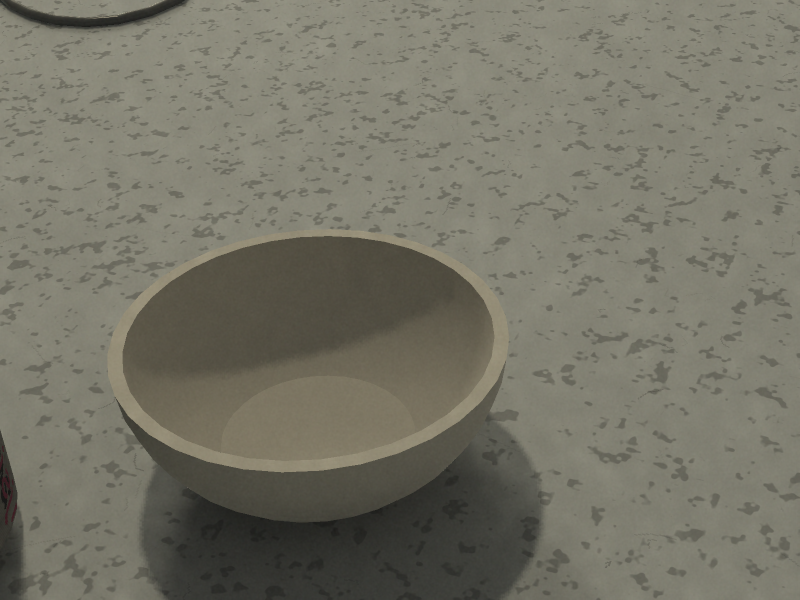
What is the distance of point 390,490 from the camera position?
0.24m

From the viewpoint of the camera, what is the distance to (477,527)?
256 mm

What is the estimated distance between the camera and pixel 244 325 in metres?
0.29

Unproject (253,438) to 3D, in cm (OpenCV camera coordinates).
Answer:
(-3.2, 3.0, 27.4)

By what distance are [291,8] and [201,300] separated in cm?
23.1

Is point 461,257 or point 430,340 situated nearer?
point 430,340

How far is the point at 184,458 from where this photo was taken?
0.757 feet

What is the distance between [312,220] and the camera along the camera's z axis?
14.01 inches

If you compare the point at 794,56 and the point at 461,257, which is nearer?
the point at 461,257

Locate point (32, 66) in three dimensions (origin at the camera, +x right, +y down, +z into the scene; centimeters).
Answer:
(-13.2, -8.4, 44.9)

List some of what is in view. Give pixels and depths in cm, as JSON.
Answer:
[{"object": "bowl", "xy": [310, 371], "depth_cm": 29.2}]

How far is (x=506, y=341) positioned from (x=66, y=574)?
9.9 centimetres

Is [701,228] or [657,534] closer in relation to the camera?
[657,534]

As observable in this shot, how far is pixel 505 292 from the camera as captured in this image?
324mm

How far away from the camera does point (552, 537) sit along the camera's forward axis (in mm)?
253

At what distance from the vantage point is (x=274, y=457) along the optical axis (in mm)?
269

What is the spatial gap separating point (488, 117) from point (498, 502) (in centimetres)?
17.6
